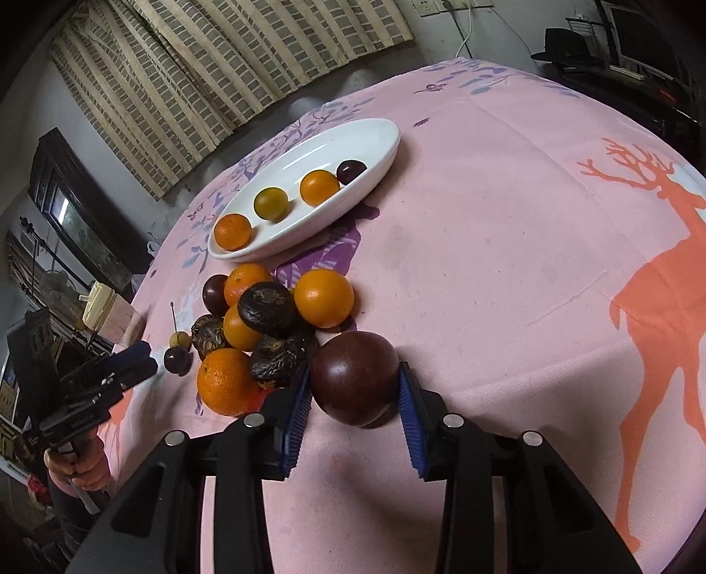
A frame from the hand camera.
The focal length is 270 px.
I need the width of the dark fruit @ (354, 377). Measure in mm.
36mm
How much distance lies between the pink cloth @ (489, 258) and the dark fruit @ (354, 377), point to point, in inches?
4.0in
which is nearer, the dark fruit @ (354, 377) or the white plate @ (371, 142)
The dark fruit
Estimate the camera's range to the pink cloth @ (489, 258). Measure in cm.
13.9cm
